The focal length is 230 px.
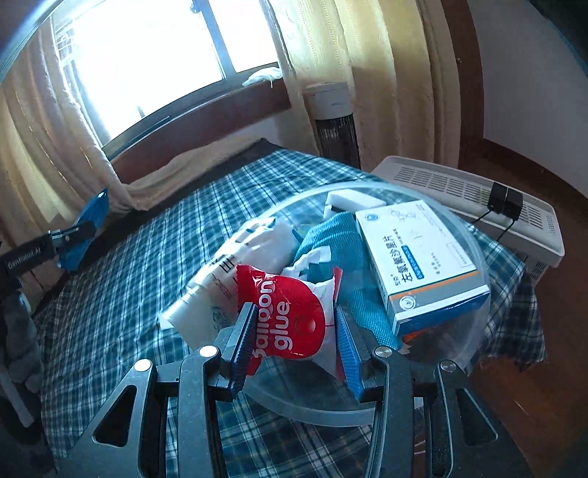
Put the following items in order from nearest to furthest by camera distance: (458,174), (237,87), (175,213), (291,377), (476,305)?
(476,305) → (291,377) → (175,213) → (458,174) → (237,87)

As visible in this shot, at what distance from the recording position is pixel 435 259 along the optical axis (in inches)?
4.69

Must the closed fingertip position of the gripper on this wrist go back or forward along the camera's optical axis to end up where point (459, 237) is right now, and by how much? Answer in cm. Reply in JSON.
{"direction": "forward", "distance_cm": 2.2}

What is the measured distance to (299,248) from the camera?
157 millimetres

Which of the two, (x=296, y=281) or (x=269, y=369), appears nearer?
(x=296, y=281)

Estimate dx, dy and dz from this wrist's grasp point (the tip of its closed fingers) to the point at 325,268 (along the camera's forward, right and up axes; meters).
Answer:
(0.007, 0.018, 0.025)

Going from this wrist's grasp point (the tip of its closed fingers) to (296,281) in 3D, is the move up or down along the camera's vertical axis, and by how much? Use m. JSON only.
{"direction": "up", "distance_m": 0.019}

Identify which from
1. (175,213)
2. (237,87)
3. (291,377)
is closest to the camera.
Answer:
(291,377)

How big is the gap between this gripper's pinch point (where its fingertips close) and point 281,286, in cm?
2.1

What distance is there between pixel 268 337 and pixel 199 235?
24.3 centimetres

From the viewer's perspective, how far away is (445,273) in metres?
0.110

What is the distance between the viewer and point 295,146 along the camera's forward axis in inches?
26.83

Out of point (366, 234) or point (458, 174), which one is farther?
point (458, 174)

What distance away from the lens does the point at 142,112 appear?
506 mm

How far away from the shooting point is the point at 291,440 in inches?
4.28

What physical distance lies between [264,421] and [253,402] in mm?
18

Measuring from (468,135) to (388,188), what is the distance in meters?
2.001

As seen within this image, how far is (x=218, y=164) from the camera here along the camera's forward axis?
0.524 metres

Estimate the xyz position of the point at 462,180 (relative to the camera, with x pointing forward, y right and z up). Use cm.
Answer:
(43.1, 42.0, 17.0)

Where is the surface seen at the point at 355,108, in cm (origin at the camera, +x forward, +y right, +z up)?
(53.2, 17.1, 39.6)

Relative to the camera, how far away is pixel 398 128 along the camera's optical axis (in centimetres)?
71.1

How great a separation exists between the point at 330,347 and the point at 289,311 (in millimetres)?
29

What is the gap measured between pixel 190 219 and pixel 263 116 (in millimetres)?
418

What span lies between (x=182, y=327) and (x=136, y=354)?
0.526ft

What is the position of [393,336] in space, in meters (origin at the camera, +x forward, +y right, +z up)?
(0.107, 0.053, -0.047)

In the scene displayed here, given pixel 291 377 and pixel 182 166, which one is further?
pixel 182 166

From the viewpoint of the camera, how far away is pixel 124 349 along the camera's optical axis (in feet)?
0.638
